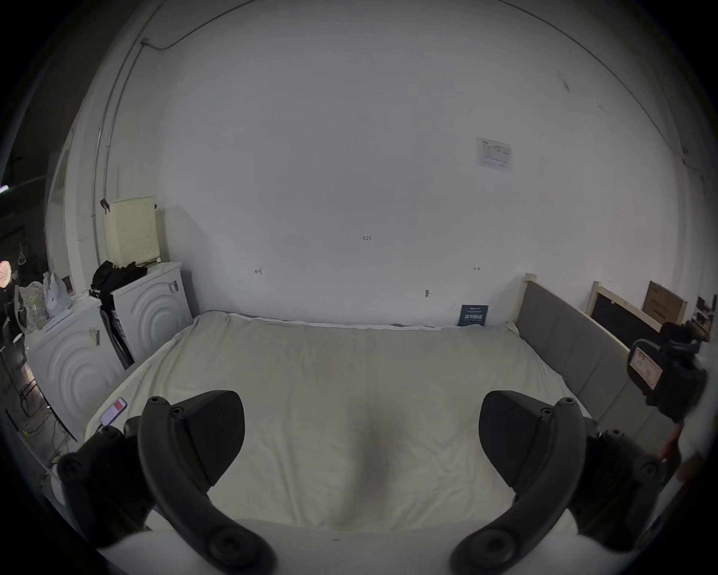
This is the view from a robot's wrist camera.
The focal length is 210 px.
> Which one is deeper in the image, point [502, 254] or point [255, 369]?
point [502, 254]
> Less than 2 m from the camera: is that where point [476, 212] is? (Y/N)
Y
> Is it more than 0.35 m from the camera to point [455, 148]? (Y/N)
Y
